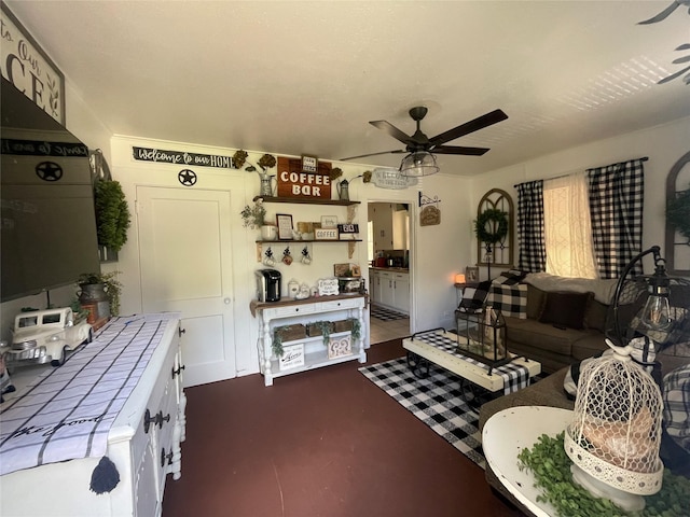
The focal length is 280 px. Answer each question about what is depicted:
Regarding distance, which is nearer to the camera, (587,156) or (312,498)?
(312,498)

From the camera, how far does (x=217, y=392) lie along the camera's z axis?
271cm

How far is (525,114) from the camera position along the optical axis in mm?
2312

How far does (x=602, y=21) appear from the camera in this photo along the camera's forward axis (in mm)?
1337

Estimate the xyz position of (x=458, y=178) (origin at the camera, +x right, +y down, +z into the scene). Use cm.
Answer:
(179, -127, 441)

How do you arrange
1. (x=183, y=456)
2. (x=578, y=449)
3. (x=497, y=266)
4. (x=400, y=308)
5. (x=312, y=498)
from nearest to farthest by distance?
(x=578, y=449), (x=312, y=498), (x=183, y=456), (x=497, y=266), (x=400, y=308)

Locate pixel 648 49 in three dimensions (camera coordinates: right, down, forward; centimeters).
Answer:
(169, -117, 156)

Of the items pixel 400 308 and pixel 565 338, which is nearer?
pixel 565 338

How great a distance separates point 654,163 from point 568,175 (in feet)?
2.27

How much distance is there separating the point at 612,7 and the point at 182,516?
10.6ft

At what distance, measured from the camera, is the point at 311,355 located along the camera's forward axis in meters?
3.30

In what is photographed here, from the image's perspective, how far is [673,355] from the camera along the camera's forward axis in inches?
79.5

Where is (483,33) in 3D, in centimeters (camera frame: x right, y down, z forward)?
(69, -112, 140)

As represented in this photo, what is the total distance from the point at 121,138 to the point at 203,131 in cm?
75

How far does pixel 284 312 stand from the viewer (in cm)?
292

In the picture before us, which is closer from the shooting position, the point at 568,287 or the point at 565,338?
the point at 565,338

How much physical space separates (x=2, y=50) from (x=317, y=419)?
8.81ft

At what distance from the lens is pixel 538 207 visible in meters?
3.55

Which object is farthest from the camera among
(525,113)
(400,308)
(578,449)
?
(400,308)

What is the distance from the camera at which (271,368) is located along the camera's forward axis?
9.48 feet

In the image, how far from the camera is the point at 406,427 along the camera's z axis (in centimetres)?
213

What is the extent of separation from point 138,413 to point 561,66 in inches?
102

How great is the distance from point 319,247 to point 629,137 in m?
3.41
